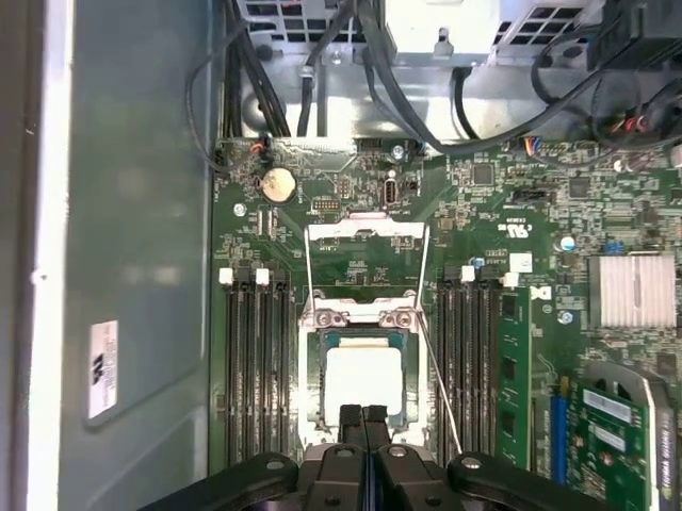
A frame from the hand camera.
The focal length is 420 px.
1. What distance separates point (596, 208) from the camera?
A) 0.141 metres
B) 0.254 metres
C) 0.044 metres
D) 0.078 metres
B) 0.254 metres
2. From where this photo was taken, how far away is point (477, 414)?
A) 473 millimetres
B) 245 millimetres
B) 245 millimetres
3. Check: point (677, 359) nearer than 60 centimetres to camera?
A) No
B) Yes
B) Yes
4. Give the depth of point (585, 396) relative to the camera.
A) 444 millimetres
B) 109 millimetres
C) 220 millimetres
C) 220 millimetres
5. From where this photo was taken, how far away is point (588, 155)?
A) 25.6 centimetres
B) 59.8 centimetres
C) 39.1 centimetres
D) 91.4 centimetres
A) 25.6 centimetres
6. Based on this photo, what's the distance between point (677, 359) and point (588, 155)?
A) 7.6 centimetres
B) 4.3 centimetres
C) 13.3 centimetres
C) 13.3 centimetres
